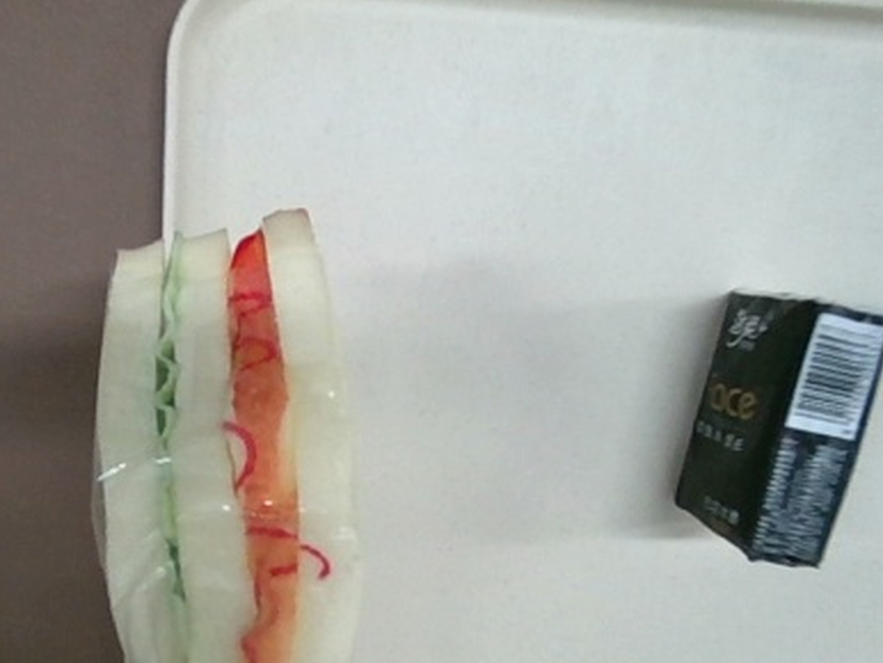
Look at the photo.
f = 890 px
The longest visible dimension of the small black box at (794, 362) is 0.074 metres.
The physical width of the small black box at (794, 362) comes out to 0.050 metres.
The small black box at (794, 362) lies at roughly 0.251 metres from the camera.
